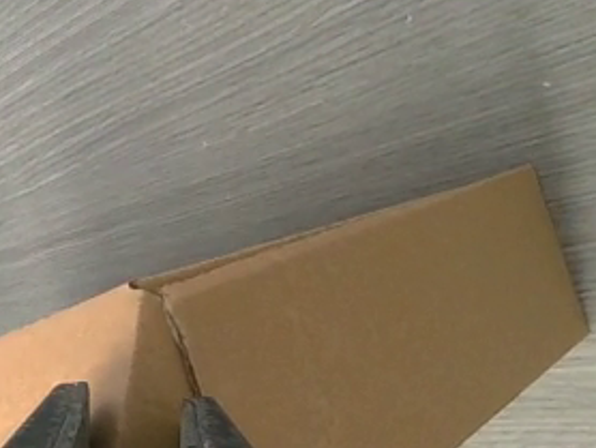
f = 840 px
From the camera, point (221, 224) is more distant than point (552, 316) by 4.0 inches.
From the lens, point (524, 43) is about 11.5 inches away.
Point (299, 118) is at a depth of 13.5 inches.
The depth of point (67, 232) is 17.2 inches.
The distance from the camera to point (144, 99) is 15.3 inches.
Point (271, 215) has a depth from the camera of 14.2 inches.
